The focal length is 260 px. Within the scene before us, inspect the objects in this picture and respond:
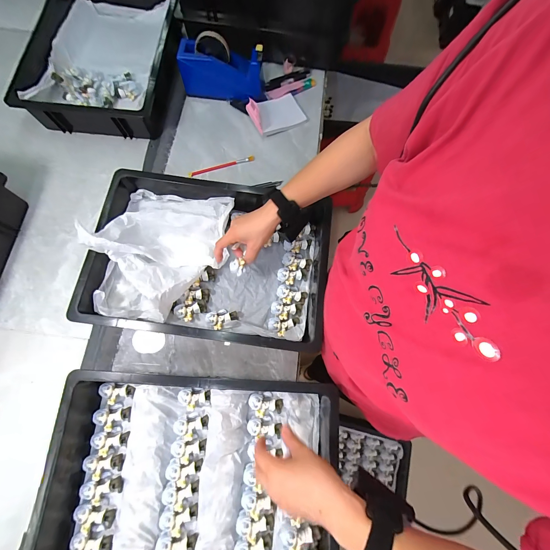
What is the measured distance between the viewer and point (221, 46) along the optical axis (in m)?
0.55

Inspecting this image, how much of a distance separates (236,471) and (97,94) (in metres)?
0.88

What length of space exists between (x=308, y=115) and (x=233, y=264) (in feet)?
1.46

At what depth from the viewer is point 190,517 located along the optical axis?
0.43 m

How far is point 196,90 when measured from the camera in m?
0.63

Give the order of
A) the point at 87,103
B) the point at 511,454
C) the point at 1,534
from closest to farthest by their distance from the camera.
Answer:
the point at 511,454 → the point at 1,534 → the point at 87,103

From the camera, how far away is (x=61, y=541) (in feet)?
1.38

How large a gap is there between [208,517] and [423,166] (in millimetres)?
577

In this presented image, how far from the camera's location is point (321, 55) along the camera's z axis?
64.8 centimetres

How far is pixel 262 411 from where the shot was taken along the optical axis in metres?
0.48

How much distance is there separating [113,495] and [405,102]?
72.3 cm

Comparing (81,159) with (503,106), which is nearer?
(503,106)

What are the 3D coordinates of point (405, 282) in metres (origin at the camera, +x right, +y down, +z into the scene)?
(0.115, 0.006, 0.230)

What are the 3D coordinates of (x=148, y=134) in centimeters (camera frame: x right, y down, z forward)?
(-30.5, -33.8, 62.5)

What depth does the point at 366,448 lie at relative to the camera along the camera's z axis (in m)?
1.00

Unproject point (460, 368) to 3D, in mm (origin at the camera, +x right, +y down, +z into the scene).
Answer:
(135, 68, 190)

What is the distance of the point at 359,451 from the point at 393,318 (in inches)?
40.05

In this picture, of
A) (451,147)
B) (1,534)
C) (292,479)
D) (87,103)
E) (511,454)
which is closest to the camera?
(511,454)

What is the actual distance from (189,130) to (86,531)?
0.81m

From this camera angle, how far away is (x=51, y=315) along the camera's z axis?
54.1cm

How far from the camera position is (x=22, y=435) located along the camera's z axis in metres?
0.50

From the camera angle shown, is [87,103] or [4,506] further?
[87,103]

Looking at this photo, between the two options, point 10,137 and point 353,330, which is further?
point 10,137
